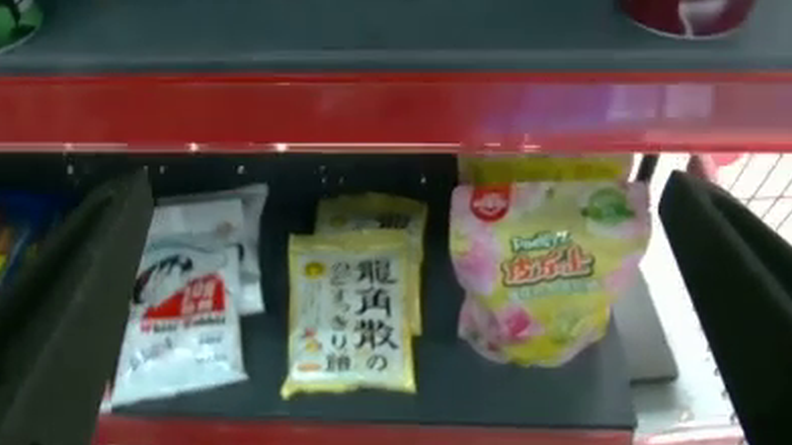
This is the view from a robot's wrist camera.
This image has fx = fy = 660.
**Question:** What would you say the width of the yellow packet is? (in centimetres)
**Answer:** 12.2

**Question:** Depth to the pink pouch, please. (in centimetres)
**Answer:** 59.3

